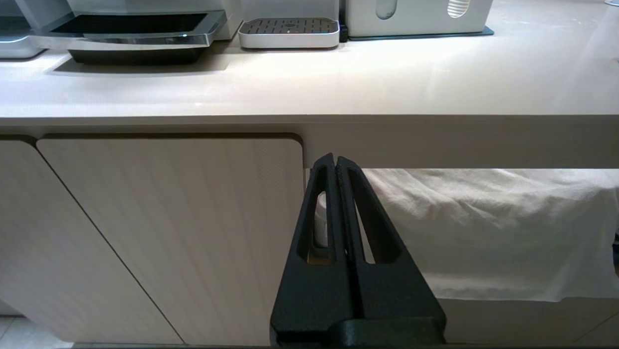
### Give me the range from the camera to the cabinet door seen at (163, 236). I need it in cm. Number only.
63

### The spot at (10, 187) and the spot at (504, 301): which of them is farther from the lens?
spot at (504, 301)

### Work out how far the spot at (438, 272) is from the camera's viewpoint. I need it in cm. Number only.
80

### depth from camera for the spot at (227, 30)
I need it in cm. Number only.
63

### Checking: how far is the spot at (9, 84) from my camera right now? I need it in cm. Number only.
53

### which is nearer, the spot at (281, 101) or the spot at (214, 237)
spot at (281, 101)

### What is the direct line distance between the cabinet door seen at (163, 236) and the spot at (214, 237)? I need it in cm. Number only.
10

